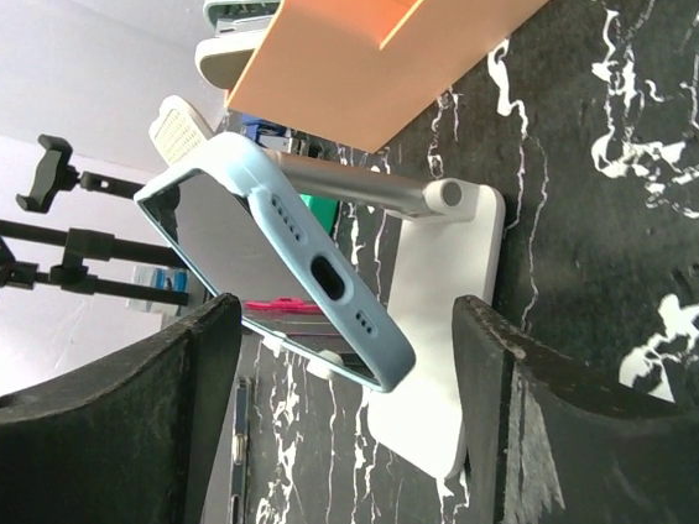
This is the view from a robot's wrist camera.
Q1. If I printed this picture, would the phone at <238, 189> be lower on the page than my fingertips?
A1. no

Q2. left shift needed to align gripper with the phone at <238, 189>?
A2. yes

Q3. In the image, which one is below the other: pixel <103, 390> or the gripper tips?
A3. pixel <103, 390>

